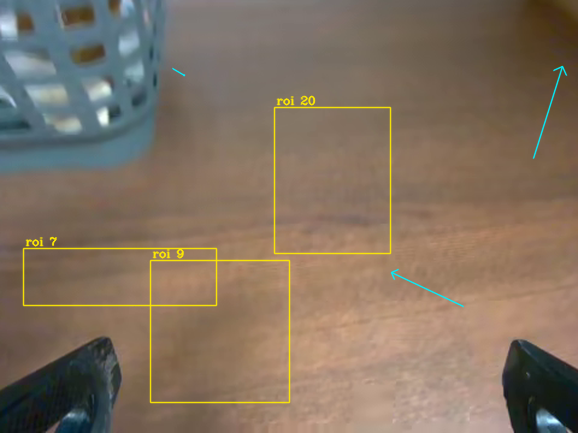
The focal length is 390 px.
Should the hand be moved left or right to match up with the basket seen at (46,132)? left
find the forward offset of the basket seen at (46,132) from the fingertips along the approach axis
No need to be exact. 19 centimeters
